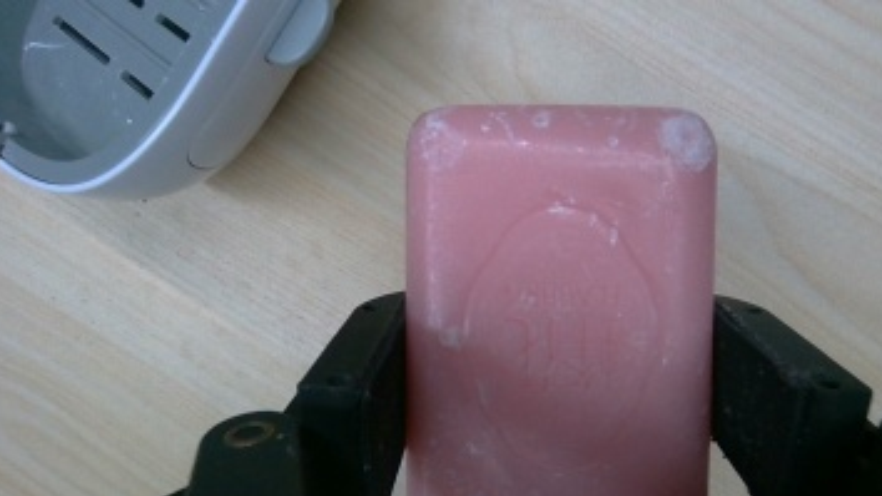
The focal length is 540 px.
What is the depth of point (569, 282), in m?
0.084
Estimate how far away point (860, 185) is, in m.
0.157
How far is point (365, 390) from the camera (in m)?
0.070
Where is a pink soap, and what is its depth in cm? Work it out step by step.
Pixel: (561, 267)
Endpoints: (407, 330), (711, 330)
Apparent size = 711 − 407 = 304 px
Physical size ≈ 4.9 cm
Depth = focal length × physical size ÷ apparent size = 540 × 4.9 ÷ 304 = 8.7 cm
